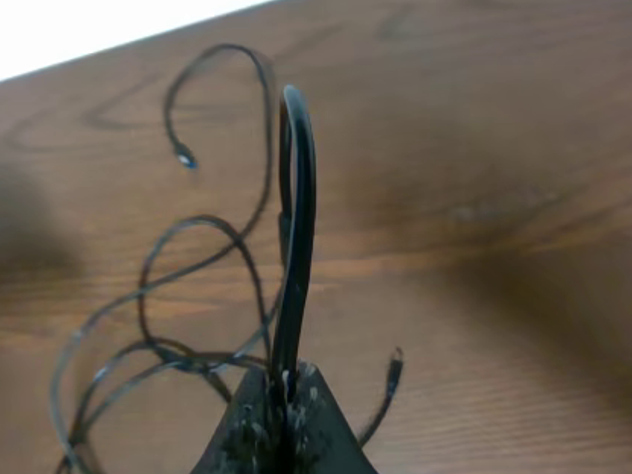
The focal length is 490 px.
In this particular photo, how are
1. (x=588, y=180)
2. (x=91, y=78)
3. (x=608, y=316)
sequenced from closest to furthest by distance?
(x=608, y=316) < (x=588, y=180) < (x=91, y=78)

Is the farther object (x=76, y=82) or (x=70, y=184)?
(x=76, y=82)

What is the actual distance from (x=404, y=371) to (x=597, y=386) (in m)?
0.13

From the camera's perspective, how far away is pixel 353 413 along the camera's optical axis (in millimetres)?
369

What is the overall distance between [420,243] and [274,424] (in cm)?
35.3

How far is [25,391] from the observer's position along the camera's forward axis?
419mm

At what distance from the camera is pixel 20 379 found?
0.42 metres

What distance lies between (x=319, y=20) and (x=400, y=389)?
15.33 inches

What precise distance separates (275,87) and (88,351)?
0.32 meters

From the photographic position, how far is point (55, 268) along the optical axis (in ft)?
1.53

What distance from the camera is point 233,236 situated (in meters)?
0.45

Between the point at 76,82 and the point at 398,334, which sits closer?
the point at 398,334

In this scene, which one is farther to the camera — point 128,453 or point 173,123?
point 173,123

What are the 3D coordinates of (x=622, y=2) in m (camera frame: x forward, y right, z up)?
(0.477, 0.279, 0.215)

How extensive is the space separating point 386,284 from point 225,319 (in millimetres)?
138

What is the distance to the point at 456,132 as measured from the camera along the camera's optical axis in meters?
0.45

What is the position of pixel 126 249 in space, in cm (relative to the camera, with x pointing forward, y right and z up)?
(46.1, -18.3, -1.3)

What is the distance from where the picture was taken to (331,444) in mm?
69

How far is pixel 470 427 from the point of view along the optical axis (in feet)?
1.16

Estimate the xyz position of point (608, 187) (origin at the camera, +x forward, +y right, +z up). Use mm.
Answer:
(408, 229, 39)

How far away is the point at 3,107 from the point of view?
0.57 meters

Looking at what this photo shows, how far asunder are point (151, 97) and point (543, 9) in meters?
0.41

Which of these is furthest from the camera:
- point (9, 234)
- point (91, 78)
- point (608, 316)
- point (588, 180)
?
point (91, 78)
